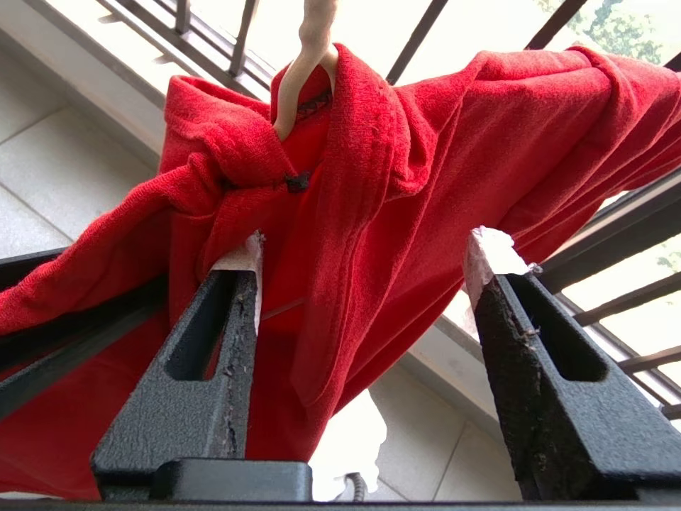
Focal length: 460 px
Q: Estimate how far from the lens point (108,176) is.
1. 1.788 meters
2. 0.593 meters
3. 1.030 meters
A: 3.
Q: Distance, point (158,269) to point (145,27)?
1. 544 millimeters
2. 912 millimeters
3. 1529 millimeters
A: 2.
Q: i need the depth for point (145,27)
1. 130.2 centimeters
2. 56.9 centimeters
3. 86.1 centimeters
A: 3.
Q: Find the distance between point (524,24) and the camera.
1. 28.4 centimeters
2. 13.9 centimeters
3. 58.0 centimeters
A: 3.
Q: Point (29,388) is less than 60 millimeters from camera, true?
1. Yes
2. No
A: 2.
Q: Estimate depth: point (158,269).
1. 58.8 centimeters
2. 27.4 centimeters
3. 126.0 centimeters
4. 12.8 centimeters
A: 4.
